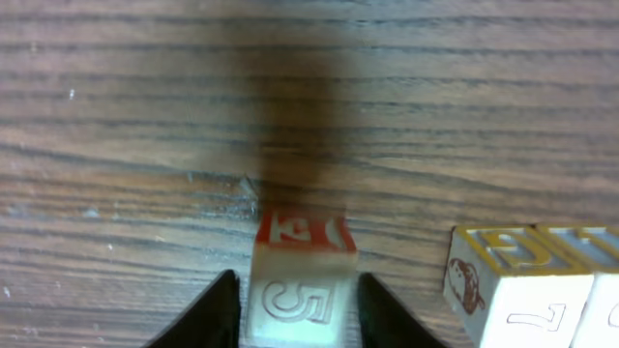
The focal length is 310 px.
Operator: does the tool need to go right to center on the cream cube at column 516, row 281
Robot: Yep
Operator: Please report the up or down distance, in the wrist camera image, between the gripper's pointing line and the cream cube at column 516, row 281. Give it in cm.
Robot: 0.4 centimetres up
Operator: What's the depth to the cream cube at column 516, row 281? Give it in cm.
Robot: 9.2 centimetres
